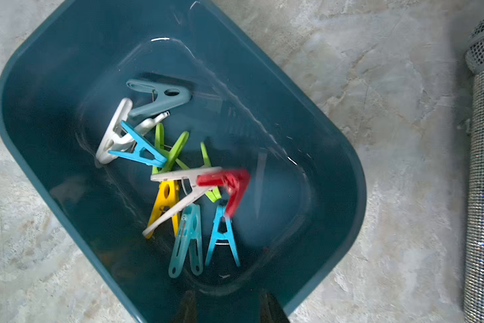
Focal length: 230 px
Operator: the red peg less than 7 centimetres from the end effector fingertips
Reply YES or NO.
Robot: NO
